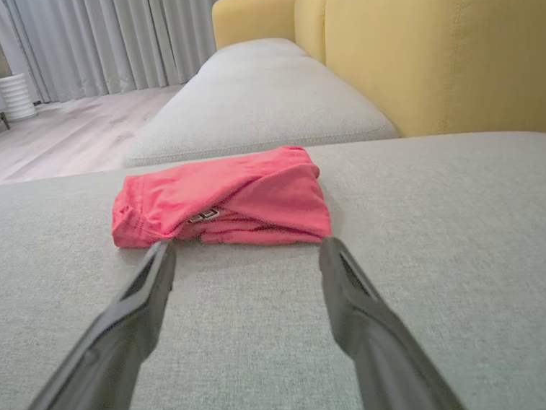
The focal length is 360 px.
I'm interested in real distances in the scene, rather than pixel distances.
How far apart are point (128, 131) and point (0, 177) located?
765mm

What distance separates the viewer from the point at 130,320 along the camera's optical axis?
0.247ft

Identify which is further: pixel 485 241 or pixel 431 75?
pixel 431 75

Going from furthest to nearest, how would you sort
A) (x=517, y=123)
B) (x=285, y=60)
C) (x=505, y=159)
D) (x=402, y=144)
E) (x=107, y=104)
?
(x=107, y=104)
(x=285, y=60)
(x=517, y=123)
(x=402, y=144)
(x=505, y=159)

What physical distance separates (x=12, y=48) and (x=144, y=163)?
377.6cm

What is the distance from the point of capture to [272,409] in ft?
0.575

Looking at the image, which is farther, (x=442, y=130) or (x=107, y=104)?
(x=107, y=104)

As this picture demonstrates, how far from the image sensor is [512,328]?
0.204 meters

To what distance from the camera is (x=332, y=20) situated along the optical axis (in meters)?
1.371

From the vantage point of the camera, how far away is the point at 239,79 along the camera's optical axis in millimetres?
1087

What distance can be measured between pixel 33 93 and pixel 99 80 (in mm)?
752

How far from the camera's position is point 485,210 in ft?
0.996

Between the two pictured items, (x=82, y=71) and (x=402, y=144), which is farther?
(x=82, y=71)

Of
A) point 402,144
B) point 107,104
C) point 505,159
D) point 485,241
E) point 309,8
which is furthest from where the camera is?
point 107,104

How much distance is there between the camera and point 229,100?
0.838 m

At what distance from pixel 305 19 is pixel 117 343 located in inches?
85.72

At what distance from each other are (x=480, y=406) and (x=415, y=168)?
0.258 metres

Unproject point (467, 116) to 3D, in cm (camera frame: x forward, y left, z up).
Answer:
(60.7, -31.3, 14.2)

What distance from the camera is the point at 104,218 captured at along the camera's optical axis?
1.124ft

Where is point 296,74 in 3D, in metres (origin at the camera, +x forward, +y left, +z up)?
(1.072, -0.065, 0.381)

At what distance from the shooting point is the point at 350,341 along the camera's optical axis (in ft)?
0.273

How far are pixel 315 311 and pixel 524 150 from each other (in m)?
0.346

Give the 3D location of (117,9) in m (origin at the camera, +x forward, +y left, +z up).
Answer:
(3.334, 1.483, 1.860)
